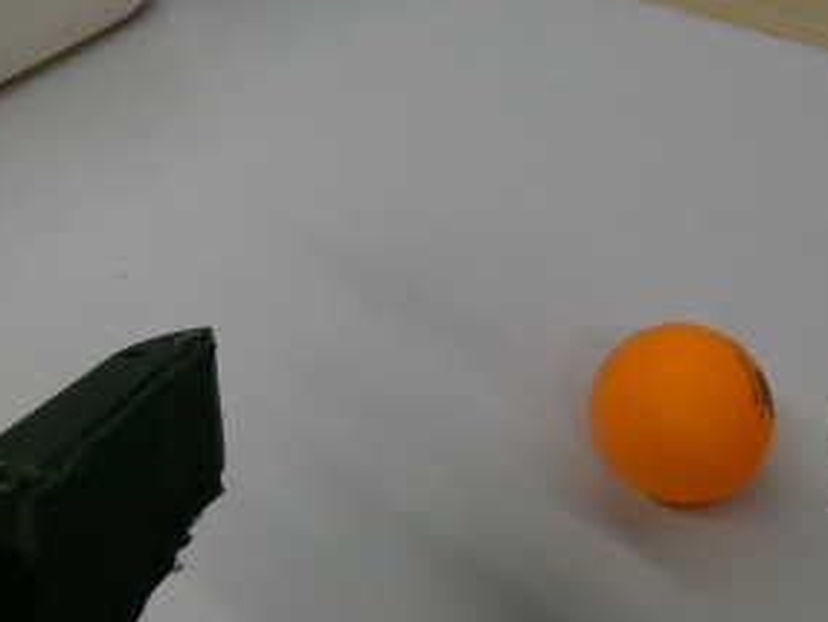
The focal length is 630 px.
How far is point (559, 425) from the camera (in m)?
0.163
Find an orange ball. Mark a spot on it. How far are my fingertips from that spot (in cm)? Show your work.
Where the fingertips would meet: at (513, 338), depth: about 11.2 cm
Orange ball: at (681, 402), depth: about 13.2 cm
Forward = object depth - fingertip depth = 13.2 - 11.2 = 2.0 cm
Right of the fingertips: about 3.7 cm
Down from the fingertips: about 1.5 cm
Distance = sqrt(forward^2 + right^2 + down^2) = sqrt(2.0^2 + 3.7^2 + 1.5^2) = 4.5 cm
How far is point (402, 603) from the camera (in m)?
0.139
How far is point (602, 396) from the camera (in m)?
0.144
